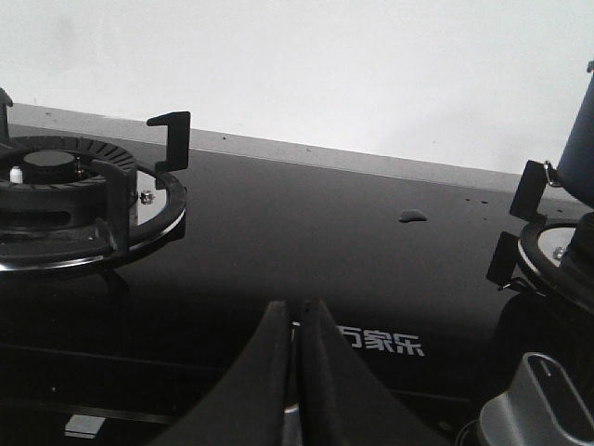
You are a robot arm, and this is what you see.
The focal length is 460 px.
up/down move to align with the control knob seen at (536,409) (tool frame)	Down 5.3 cm
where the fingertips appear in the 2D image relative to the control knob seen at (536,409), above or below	Above
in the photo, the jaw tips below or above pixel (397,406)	Above
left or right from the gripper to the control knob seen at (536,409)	Right
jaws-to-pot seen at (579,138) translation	Right 19.5 cm, up 0.4 cm, forward 20.9 cm
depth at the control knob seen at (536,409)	16.3 cm
